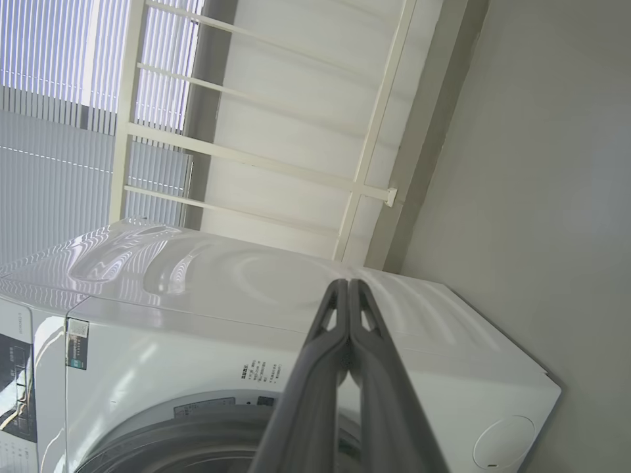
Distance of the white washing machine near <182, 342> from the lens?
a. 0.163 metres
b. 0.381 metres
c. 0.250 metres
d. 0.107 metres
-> b
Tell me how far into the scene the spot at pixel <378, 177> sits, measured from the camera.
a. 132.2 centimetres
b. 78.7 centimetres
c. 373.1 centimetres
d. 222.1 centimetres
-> a
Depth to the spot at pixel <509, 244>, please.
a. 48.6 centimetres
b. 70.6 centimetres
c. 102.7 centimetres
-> b
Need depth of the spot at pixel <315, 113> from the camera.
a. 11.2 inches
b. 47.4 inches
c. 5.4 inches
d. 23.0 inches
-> b
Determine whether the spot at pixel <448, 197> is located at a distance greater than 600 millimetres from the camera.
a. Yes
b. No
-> a
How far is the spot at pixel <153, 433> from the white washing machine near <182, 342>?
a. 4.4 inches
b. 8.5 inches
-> a
